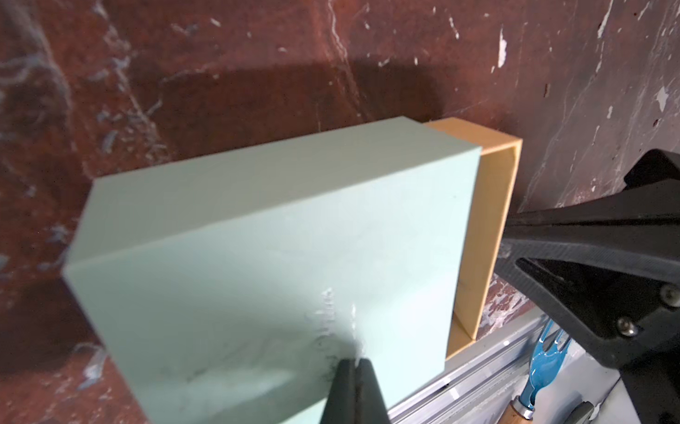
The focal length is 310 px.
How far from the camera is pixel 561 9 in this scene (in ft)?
0.412

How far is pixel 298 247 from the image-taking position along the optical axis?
0.068 metres

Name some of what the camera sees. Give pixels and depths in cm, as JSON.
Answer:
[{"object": "mint-green box", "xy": [248, 261], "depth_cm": 6.4}]

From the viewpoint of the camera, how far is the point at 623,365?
128mm

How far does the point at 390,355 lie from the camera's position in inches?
4.05

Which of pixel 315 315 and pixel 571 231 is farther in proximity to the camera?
pixel 571 231

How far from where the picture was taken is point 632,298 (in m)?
0.119

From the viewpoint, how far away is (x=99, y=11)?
0.065m

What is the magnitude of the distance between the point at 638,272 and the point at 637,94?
0.499ft

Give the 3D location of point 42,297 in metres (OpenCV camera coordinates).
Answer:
(-0.074, 0.020, 0.083)

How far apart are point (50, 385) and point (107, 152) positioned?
67 millimetres

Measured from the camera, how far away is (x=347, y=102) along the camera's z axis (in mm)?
98

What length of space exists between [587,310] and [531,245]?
0.047m

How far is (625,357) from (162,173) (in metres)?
0.179

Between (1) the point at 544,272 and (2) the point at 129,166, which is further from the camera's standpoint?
(1) the point at 544,272

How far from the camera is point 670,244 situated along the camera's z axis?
0.325ft

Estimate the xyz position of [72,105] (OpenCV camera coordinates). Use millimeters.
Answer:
(-57, -22, 69)
